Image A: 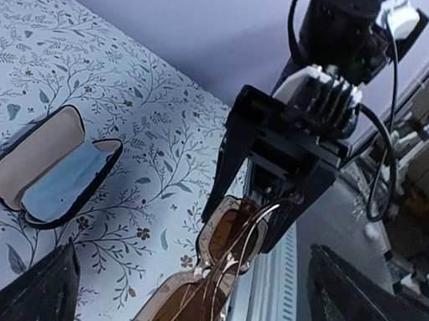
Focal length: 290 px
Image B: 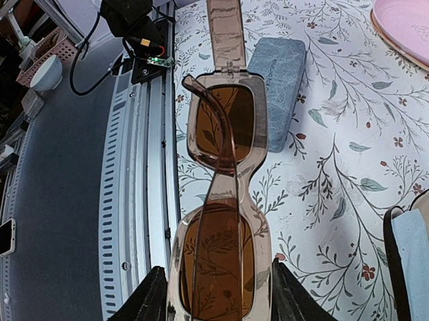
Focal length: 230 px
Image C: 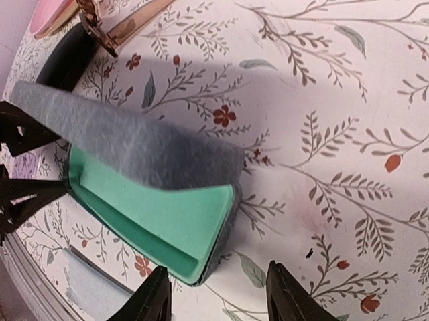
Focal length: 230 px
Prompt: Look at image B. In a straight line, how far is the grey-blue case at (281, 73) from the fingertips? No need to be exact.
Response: 0.23 m in a straight line.

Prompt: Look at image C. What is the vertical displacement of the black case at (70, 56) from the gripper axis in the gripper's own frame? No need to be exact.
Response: 0.10 m up in the wrist view.

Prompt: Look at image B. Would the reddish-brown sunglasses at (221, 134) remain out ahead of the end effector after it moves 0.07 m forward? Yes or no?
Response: no

